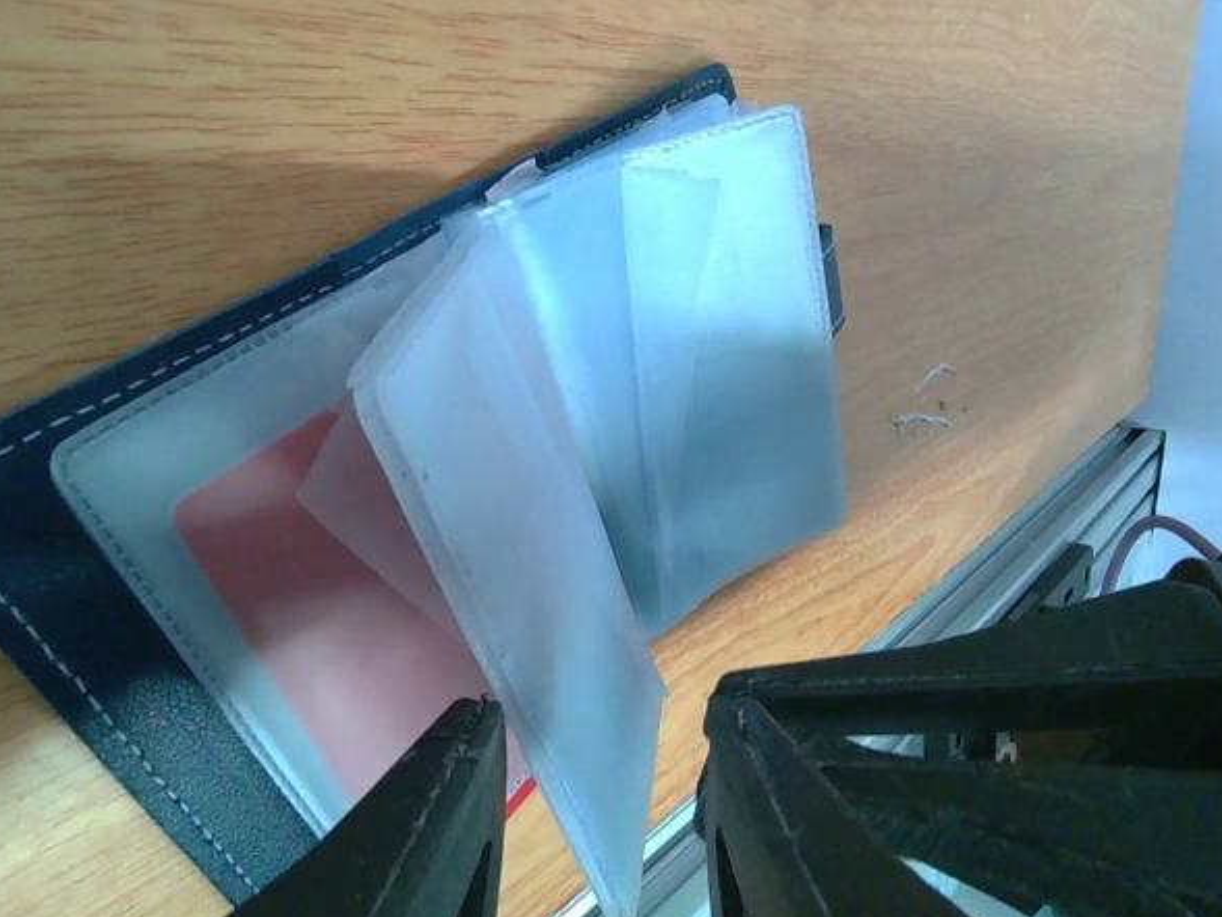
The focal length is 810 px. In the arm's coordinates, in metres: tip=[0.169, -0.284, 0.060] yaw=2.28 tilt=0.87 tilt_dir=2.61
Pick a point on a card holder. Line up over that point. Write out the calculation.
Card holder: pixel (90, 575)
Where the gripper would land: (547, 714)
Gap right in the picture ≈ -0.037 m
Gap up in the picture ≈ 0.017 m
Picture right, in the arm's axes = (cos(yaw), sin(yaw)) = (cos(2.28), sin(2.28)) = (-0.651, 0.759)
Picture up, in the arm's axes = (-sin(yaw), cos(yaw)) = (-0.759, -0.651)
Move = gap right × picture right + gap up × picture up = -0.037 × (-0.651, 0.759) + 0.017 × (-0.759, -0.651) = (0.011, -0.039) m
Target = tip + move = (0.169, -0.284) + (0.011, -0.039) = (0.180, -0.323) m
Distance to move = √(0.011² + (-0.039)²) = 0.041 m
Lined up already (within 0.02 m)? 0.041 ≥ 0.02, so no
